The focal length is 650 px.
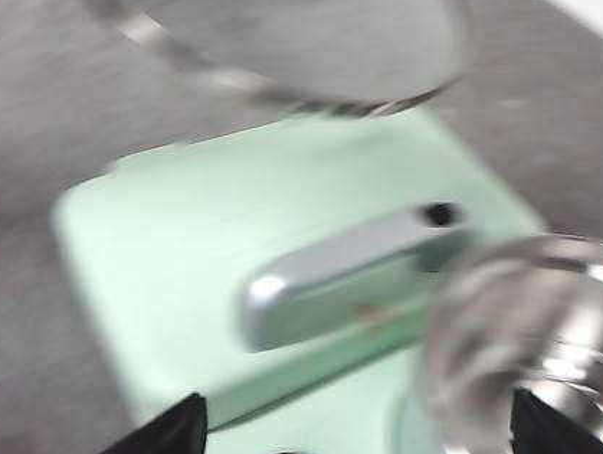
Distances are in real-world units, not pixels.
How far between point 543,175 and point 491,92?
0.404ft

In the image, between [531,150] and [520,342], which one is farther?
[531,150]

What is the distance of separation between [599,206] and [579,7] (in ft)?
1.153

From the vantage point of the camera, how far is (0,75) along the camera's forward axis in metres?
0.600

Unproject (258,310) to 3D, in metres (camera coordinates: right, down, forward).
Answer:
(-0.020, 0.038, 0.299)

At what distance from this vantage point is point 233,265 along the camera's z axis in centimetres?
34.8

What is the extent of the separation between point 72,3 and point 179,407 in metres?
0.667

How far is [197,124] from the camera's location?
22.54 inches

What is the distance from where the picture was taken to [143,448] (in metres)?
0.098

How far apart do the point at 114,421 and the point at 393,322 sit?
17.3cm

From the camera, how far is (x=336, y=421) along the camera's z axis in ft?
1.071

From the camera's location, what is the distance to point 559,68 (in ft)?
2.248

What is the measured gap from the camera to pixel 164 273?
0.344 meters

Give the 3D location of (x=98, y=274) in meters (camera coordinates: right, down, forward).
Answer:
(-0.104, 0.025, 0.344)

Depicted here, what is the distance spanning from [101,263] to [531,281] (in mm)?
219

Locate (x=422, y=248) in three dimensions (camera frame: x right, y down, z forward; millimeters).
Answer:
(62, 11, 327)

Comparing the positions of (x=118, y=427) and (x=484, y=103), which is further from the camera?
(x=484, y=103)

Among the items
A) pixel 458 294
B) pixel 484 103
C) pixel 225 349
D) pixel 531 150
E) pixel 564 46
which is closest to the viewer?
pixel 458 294

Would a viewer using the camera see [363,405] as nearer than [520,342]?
No

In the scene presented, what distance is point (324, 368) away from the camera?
1.093 feet

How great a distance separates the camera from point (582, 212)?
0.529 m

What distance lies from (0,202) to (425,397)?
37.3 cm

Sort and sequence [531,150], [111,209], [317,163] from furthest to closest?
[531,150] > [317,163] > [111,209]
